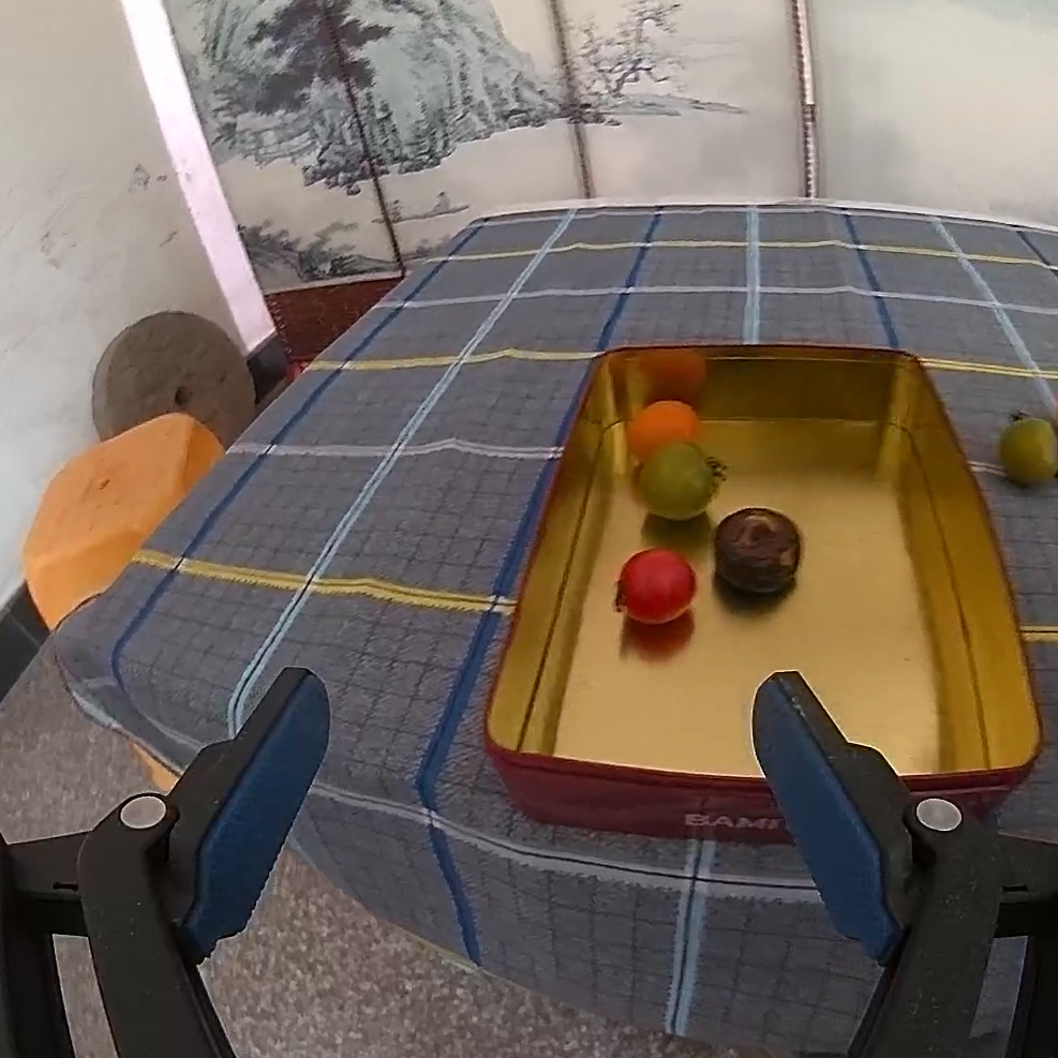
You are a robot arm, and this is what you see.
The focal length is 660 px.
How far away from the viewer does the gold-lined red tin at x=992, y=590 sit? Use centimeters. 19.8 cm
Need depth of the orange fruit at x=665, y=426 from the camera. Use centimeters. 31.7 cm
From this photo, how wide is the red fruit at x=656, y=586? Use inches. 1.3 in
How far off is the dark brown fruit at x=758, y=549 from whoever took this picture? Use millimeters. 257 mm
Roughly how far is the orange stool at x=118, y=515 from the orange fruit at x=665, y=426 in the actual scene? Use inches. 27.7 in
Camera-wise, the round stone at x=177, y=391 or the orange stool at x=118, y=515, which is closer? The orange stool
